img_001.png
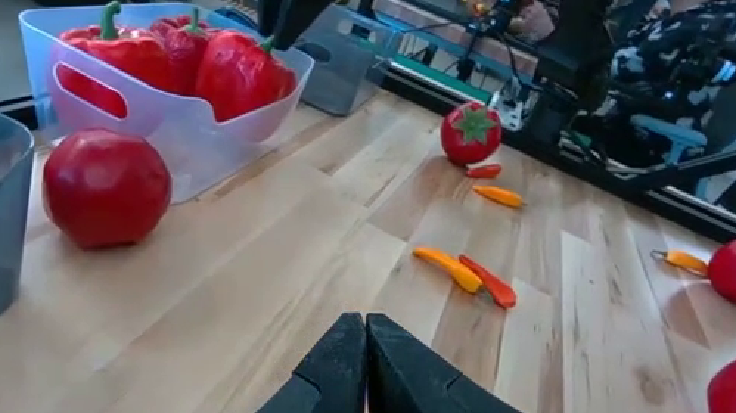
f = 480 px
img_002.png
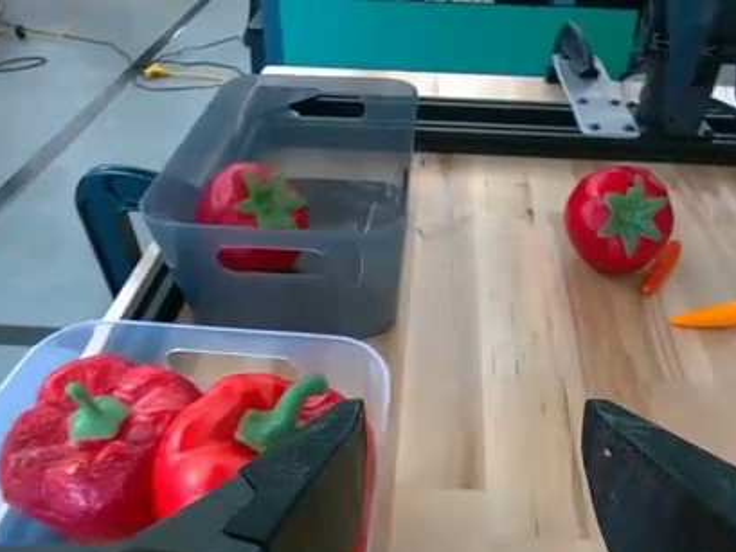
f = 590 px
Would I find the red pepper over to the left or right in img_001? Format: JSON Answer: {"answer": "left"}
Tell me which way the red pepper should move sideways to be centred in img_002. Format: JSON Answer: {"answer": "right"}
